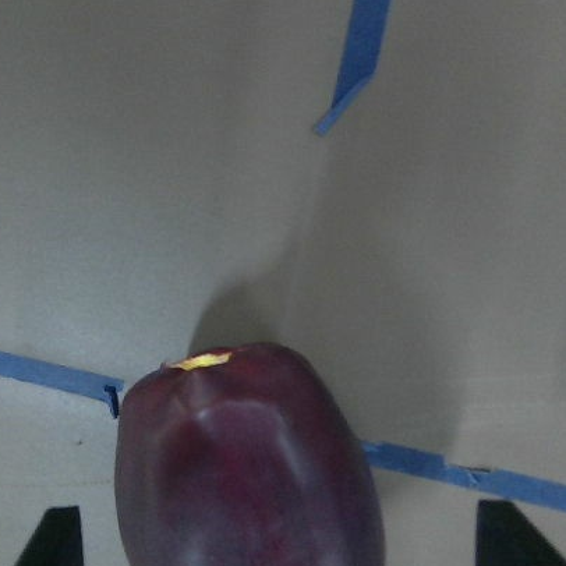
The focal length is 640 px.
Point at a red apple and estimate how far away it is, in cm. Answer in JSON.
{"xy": [247, 503], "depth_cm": 15.8}
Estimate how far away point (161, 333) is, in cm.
21.5
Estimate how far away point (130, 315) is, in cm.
21.5
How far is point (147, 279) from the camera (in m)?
0.210
